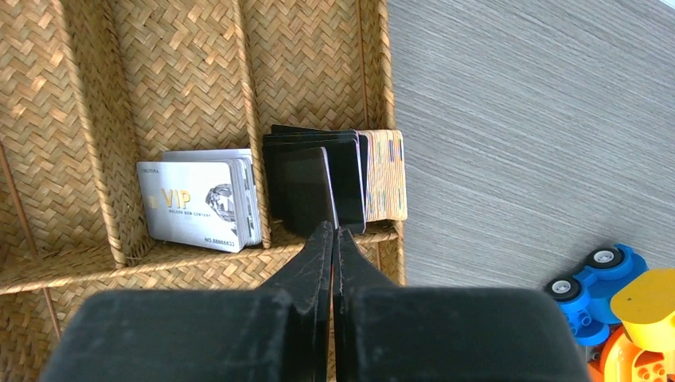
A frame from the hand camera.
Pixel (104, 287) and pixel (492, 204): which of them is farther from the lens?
pixel (492, 204)
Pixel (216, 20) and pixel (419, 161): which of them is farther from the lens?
pixel (419, 161)
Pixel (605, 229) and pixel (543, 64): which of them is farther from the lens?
pixel (605, 229)
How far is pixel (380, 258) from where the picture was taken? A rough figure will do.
roughly 26 cm
